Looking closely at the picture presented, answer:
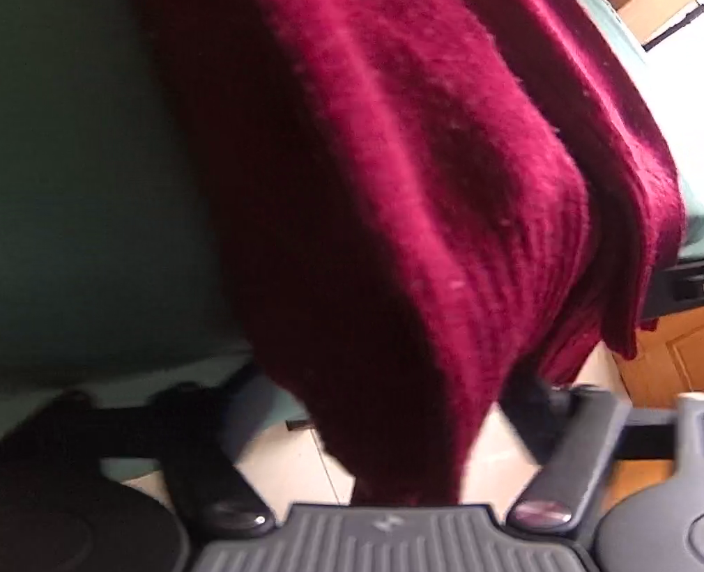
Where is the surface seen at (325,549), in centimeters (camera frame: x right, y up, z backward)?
(-0.3, -3.1, -5.4)

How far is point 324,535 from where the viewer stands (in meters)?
0.057

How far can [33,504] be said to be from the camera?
0.183ft

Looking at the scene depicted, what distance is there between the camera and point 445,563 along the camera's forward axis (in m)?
0.052

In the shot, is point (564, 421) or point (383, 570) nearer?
point (383, 570)

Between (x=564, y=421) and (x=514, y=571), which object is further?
(x=564, y=421)

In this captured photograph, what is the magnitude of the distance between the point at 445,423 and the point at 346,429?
0.066 ft

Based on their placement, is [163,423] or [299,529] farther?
[163,423]

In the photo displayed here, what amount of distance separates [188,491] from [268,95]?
0.225 feet

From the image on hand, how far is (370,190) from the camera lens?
87mm

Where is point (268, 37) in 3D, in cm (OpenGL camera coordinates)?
(-1.6, 4.6, -8.8)

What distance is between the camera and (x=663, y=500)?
0.186 feet

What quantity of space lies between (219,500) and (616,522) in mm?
52

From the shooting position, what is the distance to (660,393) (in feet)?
4.552

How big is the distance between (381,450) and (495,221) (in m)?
0.052

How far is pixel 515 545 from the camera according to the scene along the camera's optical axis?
5.4 centimetres

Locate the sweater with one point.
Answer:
(376, 87)

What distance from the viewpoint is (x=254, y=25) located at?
0.088m
